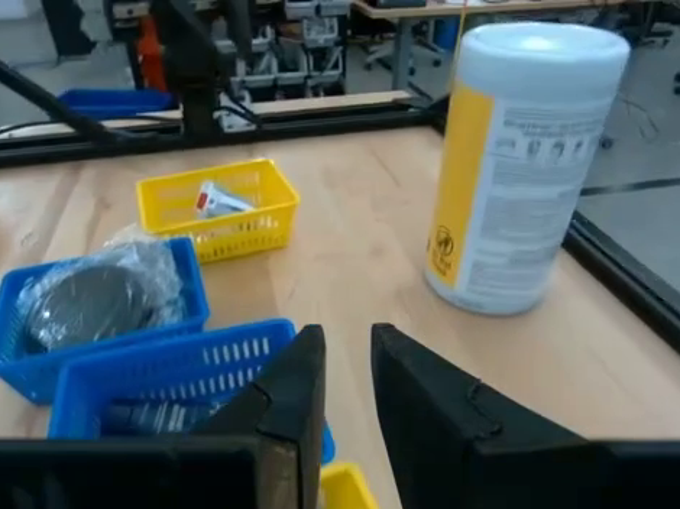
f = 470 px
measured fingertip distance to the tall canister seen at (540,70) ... 25.6 cm
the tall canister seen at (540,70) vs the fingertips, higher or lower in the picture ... higher
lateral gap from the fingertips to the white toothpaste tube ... left 10.0 cm
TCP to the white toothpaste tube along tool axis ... 39.1 cm
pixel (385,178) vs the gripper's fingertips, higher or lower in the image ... higher
